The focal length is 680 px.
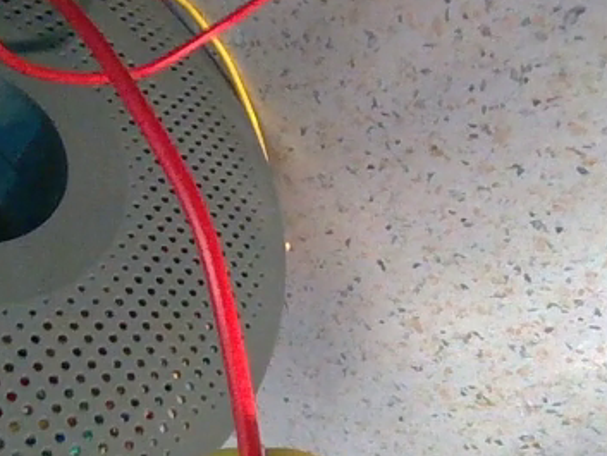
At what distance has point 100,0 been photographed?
0.212m

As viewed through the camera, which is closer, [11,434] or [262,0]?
[11,434]

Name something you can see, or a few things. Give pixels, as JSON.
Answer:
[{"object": "red cable", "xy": [207, 246]}]

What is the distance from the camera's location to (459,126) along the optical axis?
0.675 ft

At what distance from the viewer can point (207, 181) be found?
0.208 meters

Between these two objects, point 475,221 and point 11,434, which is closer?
point 11,434

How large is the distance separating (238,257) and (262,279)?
0.010 meters

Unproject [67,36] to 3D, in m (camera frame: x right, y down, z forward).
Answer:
(-0.070, -0.057, 0.197)

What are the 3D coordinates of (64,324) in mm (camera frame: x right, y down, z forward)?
(-57, 23, 155)

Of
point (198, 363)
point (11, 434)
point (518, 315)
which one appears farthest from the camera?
point (518, 315)

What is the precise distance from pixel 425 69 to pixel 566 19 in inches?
1.59

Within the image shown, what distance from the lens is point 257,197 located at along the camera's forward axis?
21.8cm

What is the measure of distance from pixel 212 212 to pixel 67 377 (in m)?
0.071

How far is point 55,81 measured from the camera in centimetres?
18.5

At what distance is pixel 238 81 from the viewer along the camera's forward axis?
235mm

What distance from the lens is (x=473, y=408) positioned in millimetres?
243

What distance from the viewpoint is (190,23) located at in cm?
23.8
